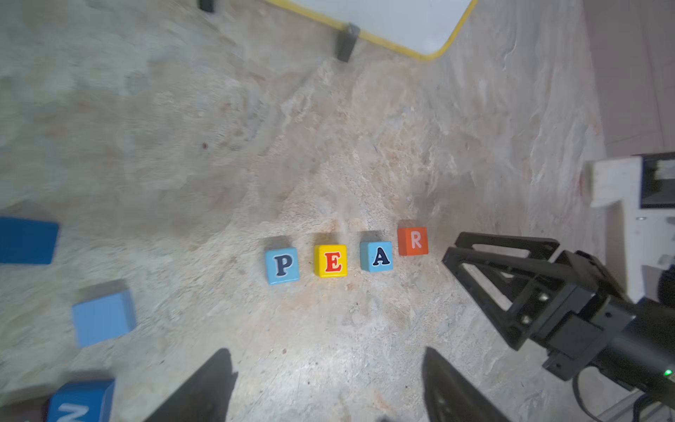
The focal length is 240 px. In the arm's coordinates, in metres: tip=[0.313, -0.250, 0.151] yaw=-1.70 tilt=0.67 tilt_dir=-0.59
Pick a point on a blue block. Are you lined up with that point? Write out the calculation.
Blue block: pixel (104, 317)
Where the gripper would land if it went straight down: (280, 294)
Error right in the image: about -0.126 m
Error up in the image: about -0.006 m
Image right, in the arm's axes = (cos(yaw), sin(yaw)) = (cos(-1.70), sin(-1.70)) = (-0.129, -0.992)
Image up, in the arm's axes = (-sin(yaw), cos(yaw)) = (0.992, -0.129)
Move = error right * image right + error up * image up = -0.126 * (-0.129, -0.992) + (-0.006) * (0.992, -0.129) = (0.010, 0.126) m
Goal = tip + move = (0.313, -0.250) + (0.010, 0.126) = (0.323, -0.124) m
Length of the move = sqrt(0.010^2 + 0.126^2) = 0.126 m
Lined up (within 0.02 m)? 0.126 >= 0.02, so no
